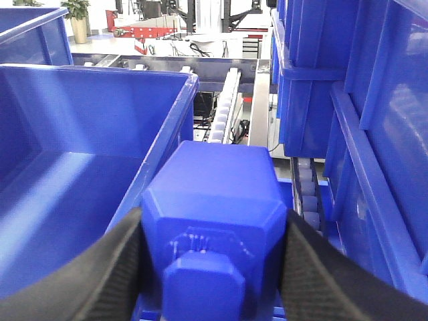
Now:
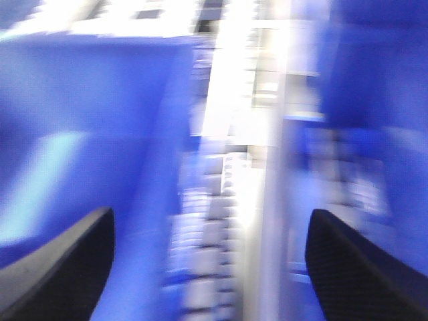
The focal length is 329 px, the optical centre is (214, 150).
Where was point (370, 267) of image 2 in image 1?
on the gripper
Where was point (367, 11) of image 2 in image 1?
[333, 53]
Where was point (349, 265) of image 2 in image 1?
on the gripper
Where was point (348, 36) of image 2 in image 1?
[320, 72]
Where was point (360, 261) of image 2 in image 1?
on the gripper
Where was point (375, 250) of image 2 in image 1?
on the gripper
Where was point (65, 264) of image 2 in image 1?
on the gripper
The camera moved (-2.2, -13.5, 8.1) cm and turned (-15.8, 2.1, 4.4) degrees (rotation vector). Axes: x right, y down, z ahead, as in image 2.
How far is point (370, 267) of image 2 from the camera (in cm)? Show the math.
Same point in image 1: it moves with the camera, so can't triangulate
Depth by eye: about 8.8 cm
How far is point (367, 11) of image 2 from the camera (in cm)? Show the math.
Same point in image 1: (333, 53)
Lens distortion: small
With the camera's turn undone = (333, 53) rotated by (15.8, -2.1, -4.4) degrees = (322, -65)
Parallax in y = -65 - 11 = -76 px
Pixels from centre = -65 - 150 = -215 px
Depth = (focal length * move down - pixels from centre * move ahead) / parallax = (329 * (-13.5) - (-215) * 8.1) / (-76) = (-4441.5 - (-1741.5)) / (-76) = -2700 / (-76) = 35.5 cm
